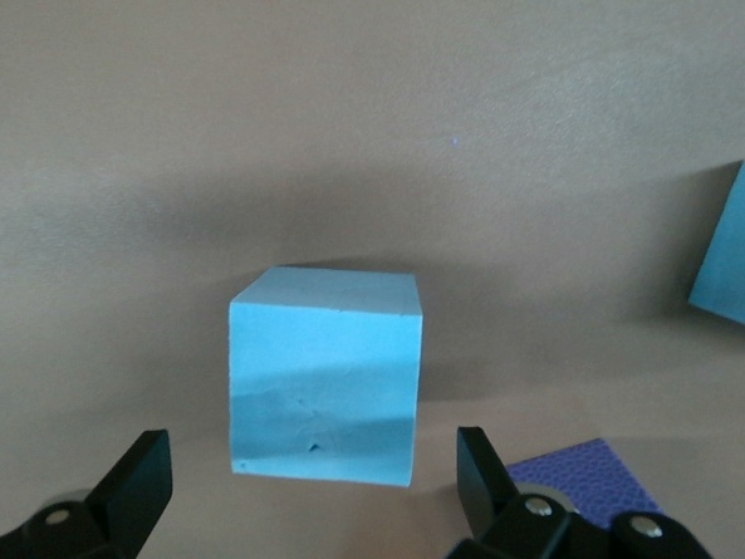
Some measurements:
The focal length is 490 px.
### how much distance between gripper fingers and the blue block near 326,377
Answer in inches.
I estimate 1.3 in.

